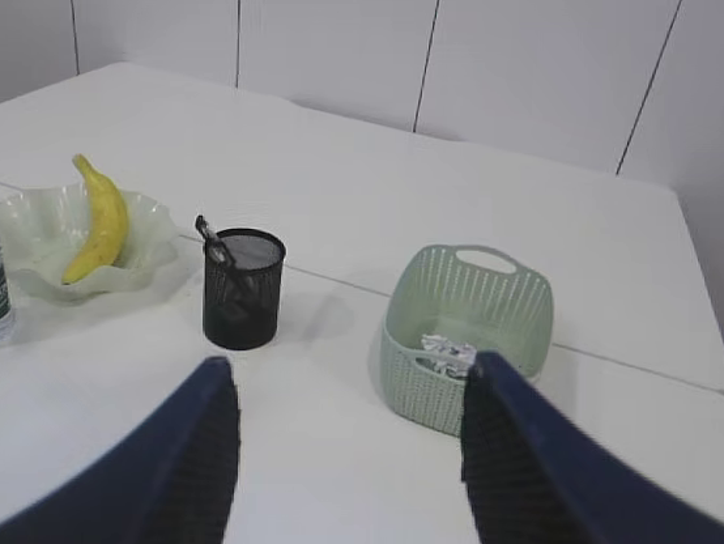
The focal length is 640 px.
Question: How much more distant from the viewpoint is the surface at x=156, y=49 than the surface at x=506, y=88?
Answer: roughly 21.1cm

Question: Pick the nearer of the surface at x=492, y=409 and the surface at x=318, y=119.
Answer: the surface at x=492, y=409

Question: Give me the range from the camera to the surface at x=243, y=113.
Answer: roughly 125.6cm

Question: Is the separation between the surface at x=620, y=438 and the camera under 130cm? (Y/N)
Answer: Y

